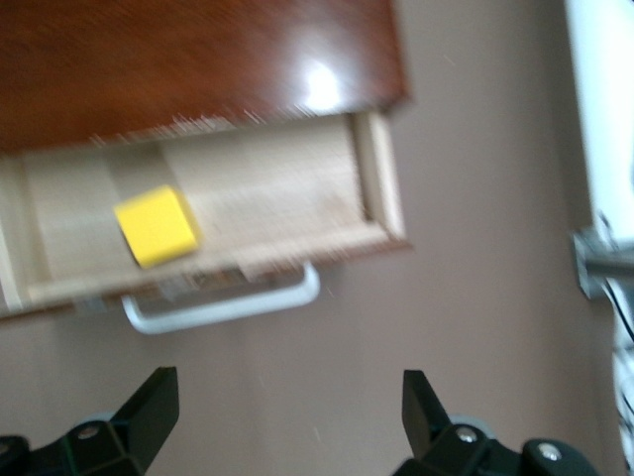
L/R of the block w.r.t. gripper - left
alignment offset from the gripper axis to the drawer seen at (282,195) - left 2.3 cm; up 7.7 cm
